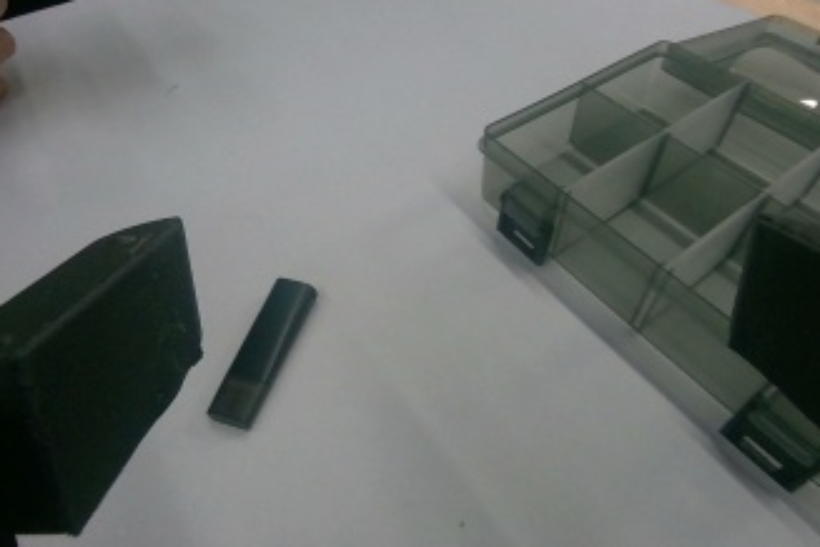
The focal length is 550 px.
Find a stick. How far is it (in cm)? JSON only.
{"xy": [264, 350], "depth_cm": 20.8}
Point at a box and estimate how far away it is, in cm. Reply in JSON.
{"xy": [698, 181], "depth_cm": 23.4}
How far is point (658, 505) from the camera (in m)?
0.175
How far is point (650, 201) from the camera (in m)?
0.262
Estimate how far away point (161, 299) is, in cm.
7.7
